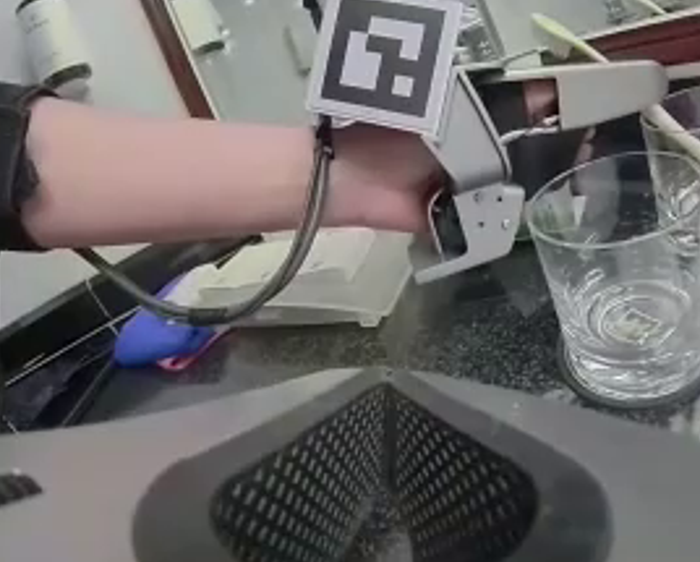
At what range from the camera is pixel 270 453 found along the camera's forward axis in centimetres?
7.1

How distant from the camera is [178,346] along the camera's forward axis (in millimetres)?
389

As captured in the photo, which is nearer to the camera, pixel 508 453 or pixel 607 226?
pixel 508 453

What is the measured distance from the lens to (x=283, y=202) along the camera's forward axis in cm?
20.7

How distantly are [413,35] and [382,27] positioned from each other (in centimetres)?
1.5

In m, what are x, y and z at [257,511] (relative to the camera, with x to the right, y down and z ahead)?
(-0.017, 0.042, 0.071)

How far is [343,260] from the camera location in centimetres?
31.6

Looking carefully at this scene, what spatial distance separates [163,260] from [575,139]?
51.4 centimetres

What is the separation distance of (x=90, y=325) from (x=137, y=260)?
11.4 centimetres

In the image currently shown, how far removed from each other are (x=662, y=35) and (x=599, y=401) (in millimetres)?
236

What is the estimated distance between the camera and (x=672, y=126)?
0.17 metres

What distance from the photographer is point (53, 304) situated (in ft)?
1.59

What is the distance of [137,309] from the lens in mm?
534

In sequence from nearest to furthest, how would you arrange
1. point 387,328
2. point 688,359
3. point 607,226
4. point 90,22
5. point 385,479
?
point 385,479
point 688,359
point 607,226
point 387,328
point 90,22

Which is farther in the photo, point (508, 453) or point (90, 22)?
point (90, 22)

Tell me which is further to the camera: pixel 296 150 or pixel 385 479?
pixel 296 150

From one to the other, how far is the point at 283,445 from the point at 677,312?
0.522ft

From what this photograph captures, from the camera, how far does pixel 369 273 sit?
30.8 centimetres

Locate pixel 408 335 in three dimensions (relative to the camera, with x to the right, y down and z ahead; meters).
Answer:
(0.042, 0.040, 0.288)

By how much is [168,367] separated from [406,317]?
0.815ft

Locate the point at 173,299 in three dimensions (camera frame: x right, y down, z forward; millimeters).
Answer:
(-201, 27, 448)

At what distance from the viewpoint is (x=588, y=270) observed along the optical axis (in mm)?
139

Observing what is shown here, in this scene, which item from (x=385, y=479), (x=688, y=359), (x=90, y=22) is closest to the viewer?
(x=385, y=479)
